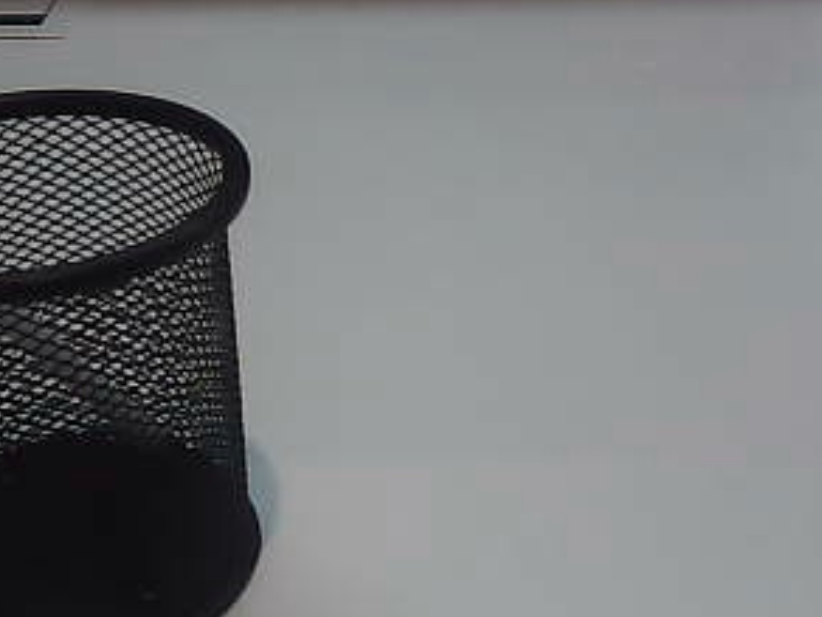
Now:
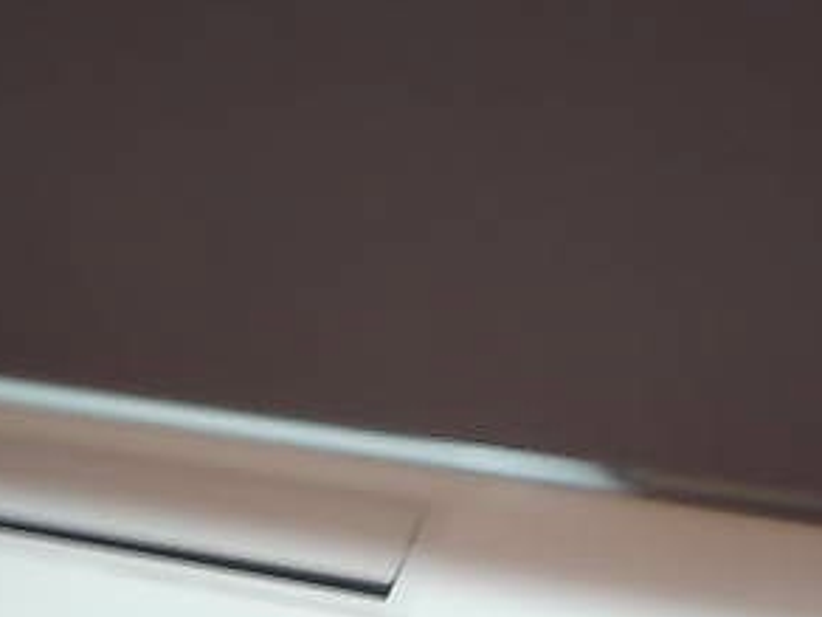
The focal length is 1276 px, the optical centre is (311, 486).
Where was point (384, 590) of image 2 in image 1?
[37, 20]
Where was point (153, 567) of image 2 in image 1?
out of view
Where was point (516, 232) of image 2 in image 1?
out of view
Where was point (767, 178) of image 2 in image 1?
out of view
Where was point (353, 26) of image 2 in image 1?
out of view
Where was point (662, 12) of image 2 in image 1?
out of view
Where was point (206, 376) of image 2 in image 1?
out of view
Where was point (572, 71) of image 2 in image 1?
out of view
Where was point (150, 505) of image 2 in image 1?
out of view
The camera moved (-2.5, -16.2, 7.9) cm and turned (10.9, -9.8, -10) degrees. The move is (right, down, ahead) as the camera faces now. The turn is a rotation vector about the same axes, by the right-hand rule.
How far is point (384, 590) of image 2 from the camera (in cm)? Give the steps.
Same point in image 1: (37, 20)
Lens distortion: small
Corrected for the turn = (37, 20) rotated by (-10.9, 9.8, 10) degrees = (325, 266)
Disparity in y = 266 − 590 = -324 px
Pixels from centre = 266 − 486 = -220 px
Depth = (focal length × move down − pixels from centre × move ahead) / disparity = (1276 × (-16.2) − (-220) × 7.9) / (-324) = (-20671.2 − (-1738)) / (-324) = -18933.2 / (-324) = 58.4 cm
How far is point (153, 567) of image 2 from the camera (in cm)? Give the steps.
Same point in image 1: out of view, so can't triangulate
Depth ≈ 60.0 cm
